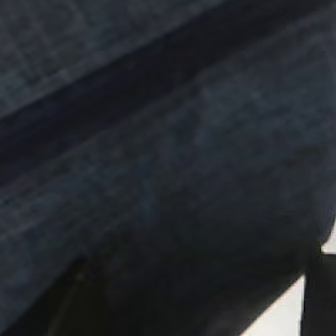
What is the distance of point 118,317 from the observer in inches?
5.23

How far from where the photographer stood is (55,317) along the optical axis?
93 mm

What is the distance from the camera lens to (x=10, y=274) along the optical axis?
0.131m

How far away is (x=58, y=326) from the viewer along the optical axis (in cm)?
9.1

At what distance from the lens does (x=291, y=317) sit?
27.5 centimetres
